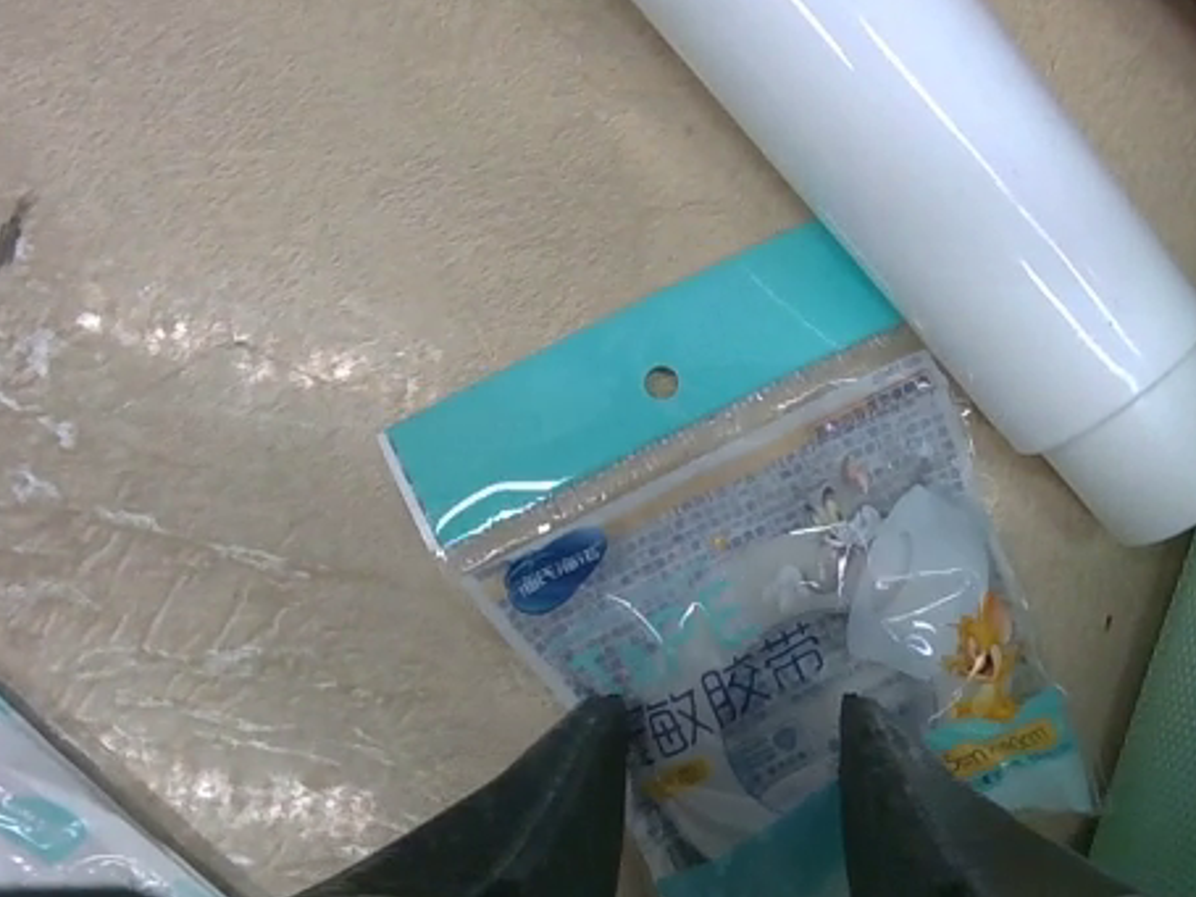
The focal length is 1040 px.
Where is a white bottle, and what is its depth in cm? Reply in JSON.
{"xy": [863, 67], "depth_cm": 12.2}
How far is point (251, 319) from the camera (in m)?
0.145
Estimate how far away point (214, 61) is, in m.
0.141
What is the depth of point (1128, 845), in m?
0.151
